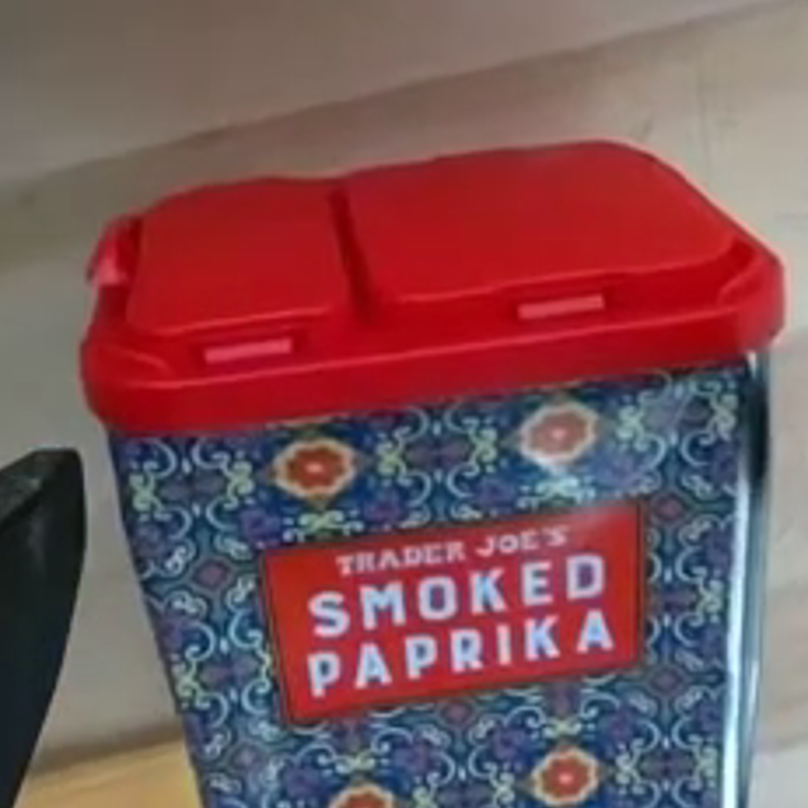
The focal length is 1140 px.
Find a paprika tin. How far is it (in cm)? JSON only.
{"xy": [424, 526], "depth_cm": 10.9}
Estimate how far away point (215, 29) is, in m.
0.131
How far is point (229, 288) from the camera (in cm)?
10.6
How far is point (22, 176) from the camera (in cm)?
13.5
